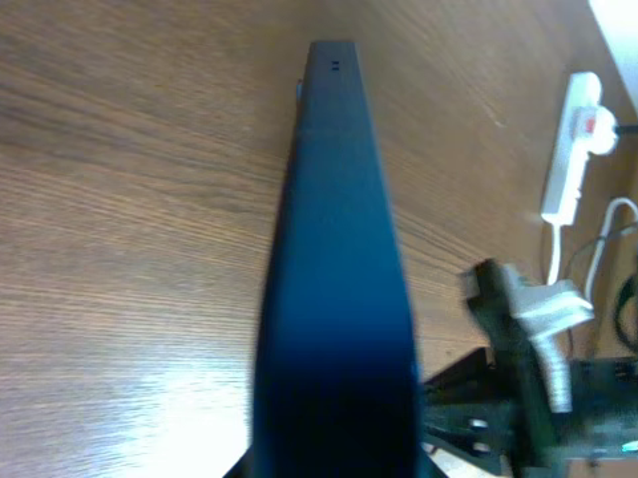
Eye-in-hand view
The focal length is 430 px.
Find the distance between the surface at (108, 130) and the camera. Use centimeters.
20.5 centimeters
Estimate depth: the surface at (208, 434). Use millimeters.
265 millimeters
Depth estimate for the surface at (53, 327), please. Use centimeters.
20.2 centimeters
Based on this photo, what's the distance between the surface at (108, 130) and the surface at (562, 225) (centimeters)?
62.5 centimeters
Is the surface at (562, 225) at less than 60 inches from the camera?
Yes
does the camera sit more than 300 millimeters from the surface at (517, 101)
Yes
